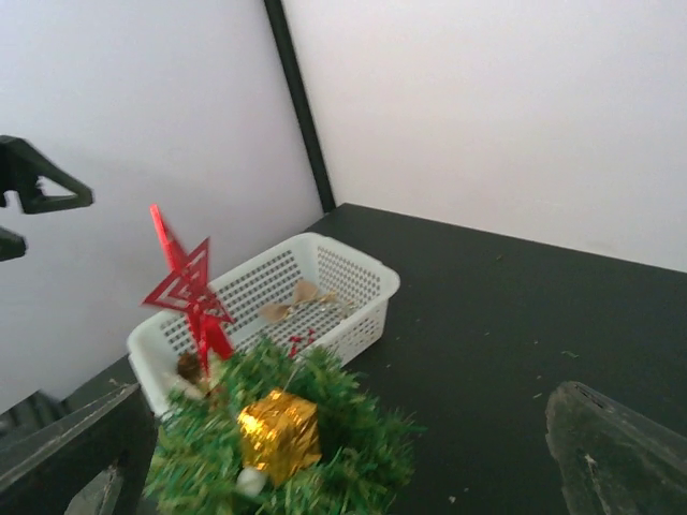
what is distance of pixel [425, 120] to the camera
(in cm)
77.7 centimeters.

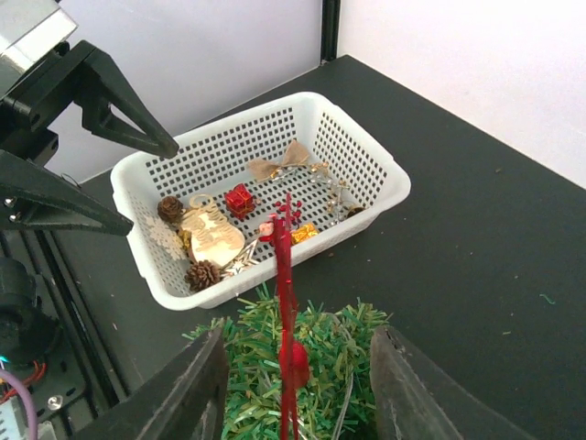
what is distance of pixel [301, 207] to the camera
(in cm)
56.9 centimeters.

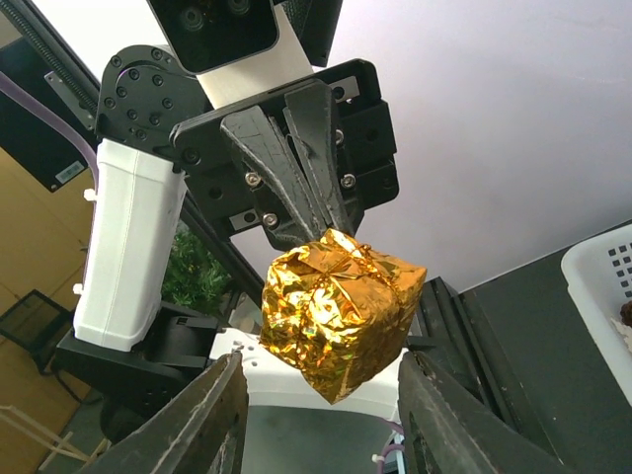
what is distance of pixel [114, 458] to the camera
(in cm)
5.1 centimeters.

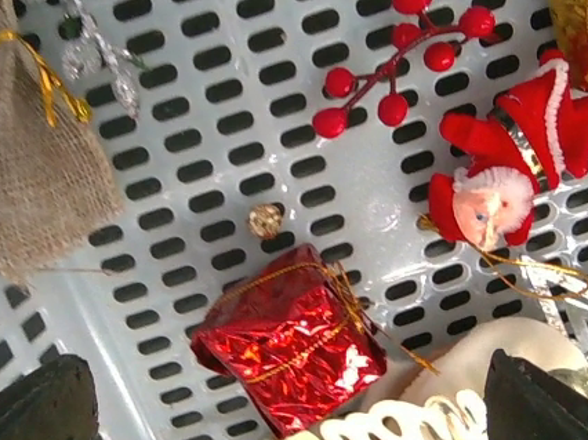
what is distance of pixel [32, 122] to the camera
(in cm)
13.5 centimeters.

